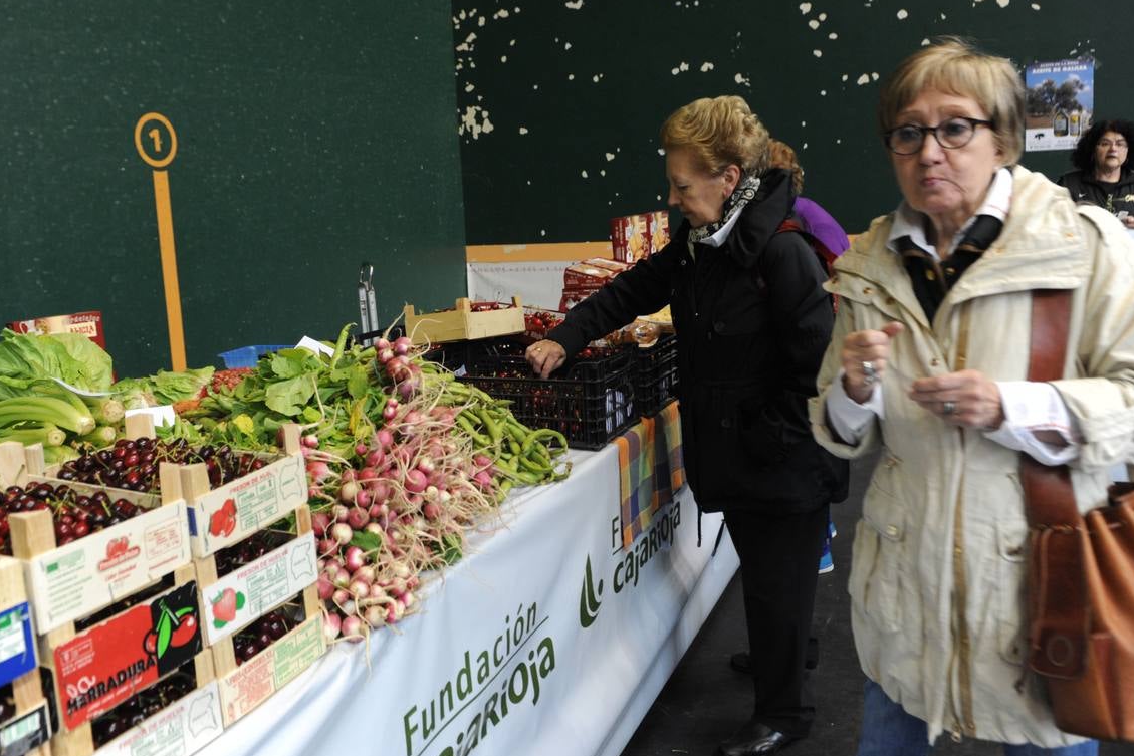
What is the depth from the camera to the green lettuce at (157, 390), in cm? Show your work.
Edges: (112, 390), (212, 378)
Real size parallel to the image plane ~ 28.6 cm
Size in the image = sqrt((212 - 112)**2 + (390 - 378)**2) = 101 px
Focal length ~ 880 px
Distance from the camera = focal length * real size / size in the image = 880 * 28.6 / 101 = 249.2 cm
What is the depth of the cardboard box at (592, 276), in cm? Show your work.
Edges: (565, 269), (627, 268)
Real size parallel to the image plane ~ 24.4 cm
Size in the image = sqrt((627 - 565)**2 + (269 - 268)**2) = 62 px
Distance from the camera = focal length * real size / size in the image = 880 * 24.4 / 62 = 346.3 cm
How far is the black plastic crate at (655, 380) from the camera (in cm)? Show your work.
Edges: (655, 341), (655, 415)
Real size parallel to the image plane ~ 24.3 cm
Size in the image = 415 - 341 = 74 px
Distance from the camera = focal length * real size / size in the image = 880 * 24.3 / 74 = 289.0 cm
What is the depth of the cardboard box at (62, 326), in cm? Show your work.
Edges: (6, 324), (105, 342)
Real size parallel to the image plane ~ 29.5 cm
Size in the image = sqrt((105 - 6)**2 + (342 - 324)**2) = 101 px
Distance from the camera = focal length * real size / size in the image = 880 * 29.5 / 101 = 257.0 cm
